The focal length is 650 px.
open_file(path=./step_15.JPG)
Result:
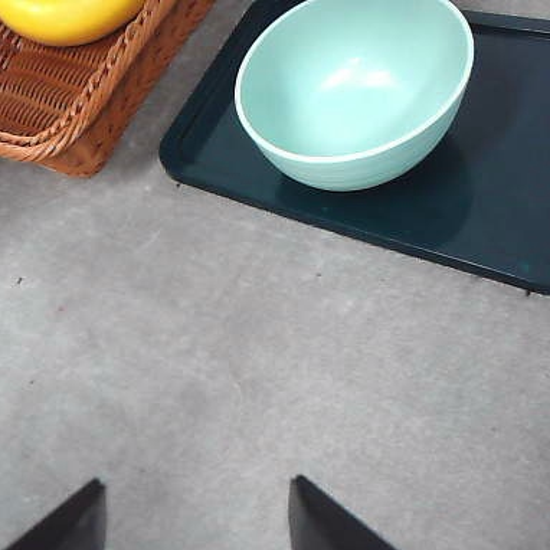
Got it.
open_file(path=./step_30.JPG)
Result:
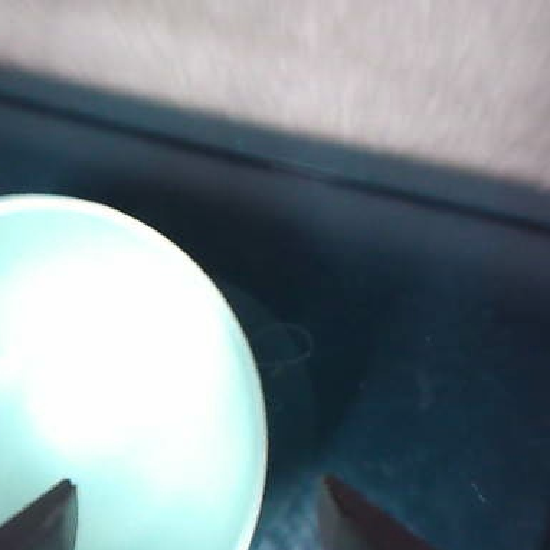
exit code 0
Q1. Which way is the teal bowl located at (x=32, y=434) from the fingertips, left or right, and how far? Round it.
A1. 5 cm left.

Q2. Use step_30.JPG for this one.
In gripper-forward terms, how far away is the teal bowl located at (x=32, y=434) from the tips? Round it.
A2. 8 cm.

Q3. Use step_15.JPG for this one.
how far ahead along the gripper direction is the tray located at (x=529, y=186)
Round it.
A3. 24 cm.

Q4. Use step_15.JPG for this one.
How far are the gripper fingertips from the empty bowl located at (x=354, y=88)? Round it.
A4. 34 cm.

